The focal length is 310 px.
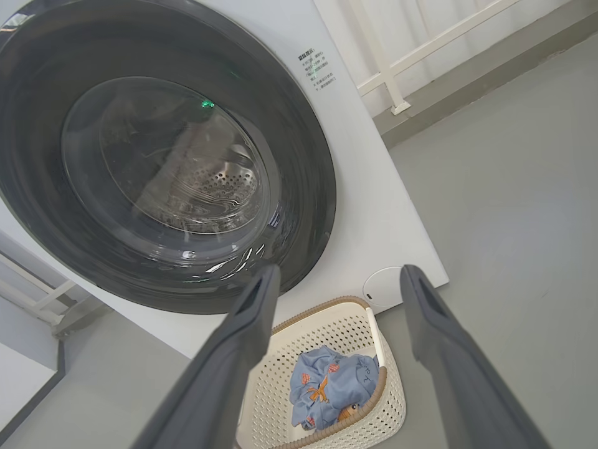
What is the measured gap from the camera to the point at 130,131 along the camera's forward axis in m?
0.46

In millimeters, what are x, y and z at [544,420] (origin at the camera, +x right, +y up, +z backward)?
(319, -256, -363)

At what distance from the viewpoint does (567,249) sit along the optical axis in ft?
1.65

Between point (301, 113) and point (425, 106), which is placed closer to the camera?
point (301, 113)

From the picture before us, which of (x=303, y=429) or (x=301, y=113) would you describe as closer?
(x=301, y=113)

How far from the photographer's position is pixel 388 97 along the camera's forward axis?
128.0cm

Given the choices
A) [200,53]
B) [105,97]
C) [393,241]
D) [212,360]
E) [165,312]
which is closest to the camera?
[212,360]

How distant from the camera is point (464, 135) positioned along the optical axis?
3.204 feet

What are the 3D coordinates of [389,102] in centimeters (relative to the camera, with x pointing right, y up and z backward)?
(38.7, 52.4, -129.3)

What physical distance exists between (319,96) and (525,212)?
525 mm

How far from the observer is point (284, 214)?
1.525 feet

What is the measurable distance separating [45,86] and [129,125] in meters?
0.10

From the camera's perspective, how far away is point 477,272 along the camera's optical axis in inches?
22.76

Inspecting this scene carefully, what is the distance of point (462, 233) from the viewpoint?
0.67m

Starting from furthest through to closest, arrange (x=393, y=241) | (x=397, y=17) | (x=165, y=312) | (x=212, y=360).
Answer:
(x=397, y=17) > (x=165, y=312) > (x=393, y=241) > (x=212, y=360)

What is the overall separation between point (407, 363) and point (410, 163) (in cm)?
71.2

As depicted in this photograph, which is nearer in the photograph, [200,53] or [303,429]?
[200,53]

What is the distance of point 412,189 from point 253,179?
0.59 metres

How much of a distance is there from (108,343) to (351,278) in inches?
49.29

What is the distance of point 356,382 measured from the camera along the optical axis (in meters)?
0.45

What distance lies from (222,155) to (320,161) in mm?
170

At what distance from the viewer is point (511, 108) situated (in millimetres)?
932

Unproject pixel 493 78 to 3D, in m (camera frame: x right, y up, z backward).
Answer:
(0.728, 0.550, -1.080)
